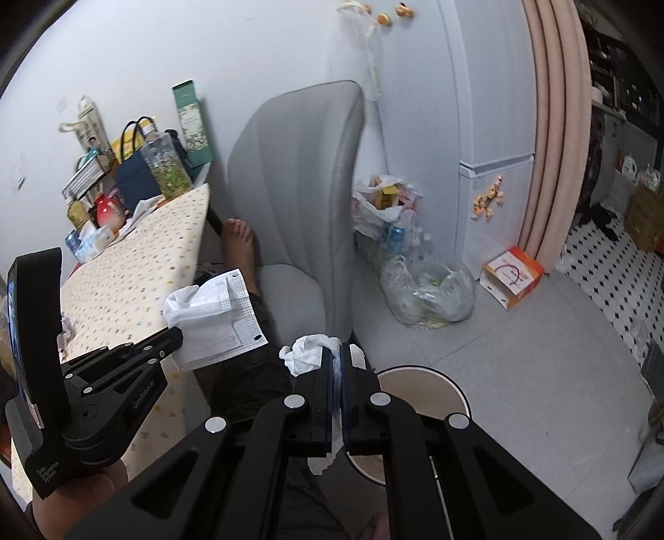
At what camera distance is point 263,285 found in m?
0.686

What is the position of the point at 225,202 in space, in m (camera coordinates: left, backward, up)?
(0.469, -1.023, 0.366)

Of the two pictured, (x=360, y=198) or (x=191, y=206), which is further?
(x=360, y=198)

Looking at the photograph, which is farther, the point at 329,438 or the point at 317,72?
the point at 317,72

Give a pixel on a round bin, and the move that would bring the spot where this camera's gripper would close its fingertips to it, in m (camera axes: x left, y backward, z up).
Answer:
(431, 382), offset (-0.203, -0.337, -0.162)

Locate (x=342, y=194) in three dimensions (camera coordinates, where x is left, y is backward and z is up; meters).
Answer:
(-0.015, -0.336, 0.124)

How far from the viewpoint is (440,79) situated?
52.1cm

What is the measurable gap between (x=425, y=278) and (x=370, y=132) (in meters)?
0.701

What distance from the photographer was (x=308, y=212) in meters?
0.523

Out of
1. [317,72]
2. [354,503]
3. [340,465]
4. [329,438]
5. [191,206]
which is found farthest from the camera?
[317,72]

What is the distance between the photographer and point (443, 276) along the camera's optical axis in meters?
0.838

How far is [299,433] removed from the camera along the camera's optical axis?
67mm

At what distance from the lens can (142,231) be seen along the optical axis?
478mm

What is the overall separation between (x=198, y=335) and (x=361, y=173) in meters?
1.126

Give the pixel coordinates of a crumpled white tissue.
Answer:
[305,352]

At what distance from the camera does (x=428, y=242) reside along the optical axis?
102.4 cm

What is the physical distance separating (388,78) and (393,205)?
559 millimetres

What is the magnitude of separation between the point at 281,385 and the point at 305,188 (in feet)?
1.255

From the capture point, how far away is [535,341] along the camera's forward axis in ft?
2.550
